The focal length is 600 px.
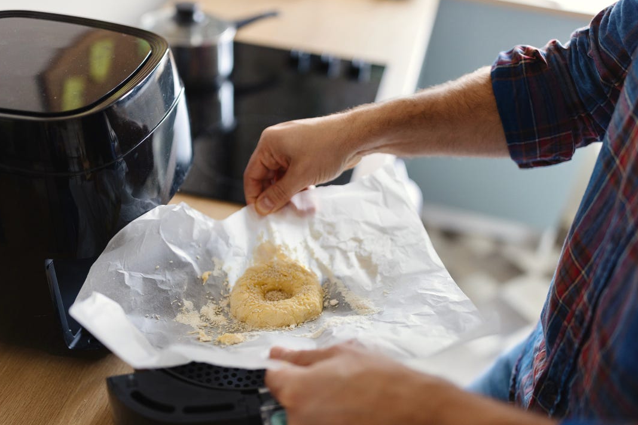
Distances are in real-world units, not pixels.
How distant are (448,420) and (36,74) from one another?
569 mm

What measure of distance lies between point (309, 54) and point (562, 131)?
0.76 metres

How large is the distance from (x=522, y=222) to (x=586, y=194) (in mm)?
1772

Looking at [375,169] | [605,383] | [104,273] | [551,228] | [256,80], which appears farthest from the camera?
[551,228]

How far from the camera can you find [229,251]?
857 mm

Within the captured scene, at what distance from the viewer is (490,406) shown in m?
0.51

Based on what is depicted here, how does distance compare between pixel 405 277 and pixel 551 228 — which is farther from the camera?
pixel 551 228

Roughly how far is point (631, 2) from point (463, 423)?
59cm

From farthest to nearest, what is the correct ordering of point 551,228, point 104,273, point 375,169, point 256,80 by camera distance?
1. point 551,228
2. point 256,80
3. point 375,169
4. point 104,273

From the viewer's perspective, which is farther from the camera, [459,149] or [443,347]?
[459,149]

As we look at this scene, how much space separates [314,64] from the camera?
58.0 inches

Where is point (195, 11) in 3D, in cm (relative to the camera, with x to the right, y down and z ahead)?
(-28, -45, 135)

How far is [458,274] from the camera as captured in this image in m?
2.30

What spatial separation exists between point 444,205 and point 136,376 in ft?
6.63

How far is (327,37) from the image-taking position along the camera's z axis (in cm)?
159

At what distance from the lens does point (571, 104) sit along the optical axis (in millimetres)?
888

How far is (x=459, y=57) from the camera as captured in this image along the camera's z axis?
84.7 inches

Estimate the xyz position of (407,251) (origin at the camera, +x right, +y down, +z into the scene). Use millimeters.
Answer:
(125, 55, 840)

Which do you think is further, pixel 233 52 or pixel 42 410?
pixel 233 52

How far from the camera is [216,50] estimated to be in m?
1.34

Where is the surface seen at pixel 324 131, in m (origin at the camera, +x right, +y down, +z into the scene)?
(0.01, -0.12, 0.89)

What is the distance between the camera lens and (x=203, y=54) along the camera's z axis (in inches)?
52.3

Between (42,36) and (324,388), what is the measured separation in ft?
1.86
